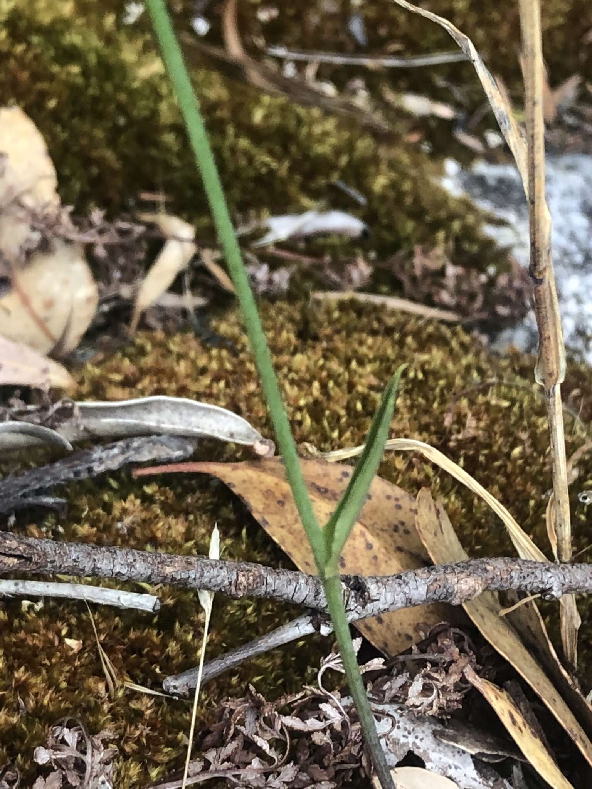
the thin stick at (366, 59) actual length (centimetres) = 7.3
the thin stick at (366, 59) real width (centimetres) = 0.3
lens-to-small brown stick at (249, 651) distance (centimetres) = 19.8
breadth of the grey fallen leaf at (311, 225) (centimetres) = 0.8
